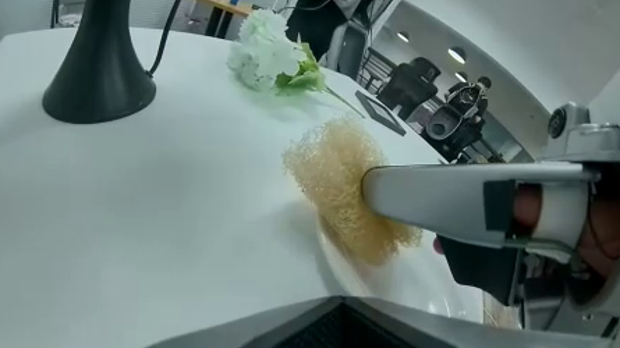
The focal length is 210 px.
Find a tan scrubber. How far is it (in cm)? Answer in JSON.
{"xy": [329, 162], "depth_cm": 11.5}
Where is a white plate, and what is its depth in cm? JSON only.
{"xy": [418, 280], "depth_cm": 15.9}
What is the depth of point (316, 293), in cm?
11.0
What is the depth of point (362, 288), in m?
0.12
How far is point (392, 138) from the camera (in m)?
0.43
